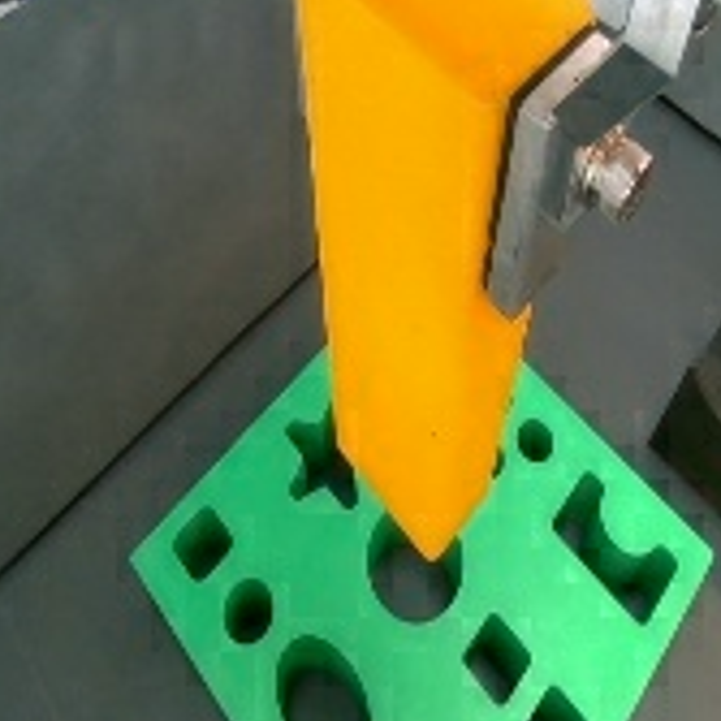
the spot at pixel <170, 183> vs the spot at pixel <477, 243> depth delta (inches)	12.5
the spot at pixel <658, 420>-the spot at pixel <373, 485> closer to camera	spot at pixel <373, 485>
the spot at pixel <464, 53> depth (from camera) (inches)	4.5
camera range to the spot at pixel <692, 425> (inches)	16.3
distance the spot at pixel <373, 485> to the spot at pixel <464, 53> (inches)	6.1
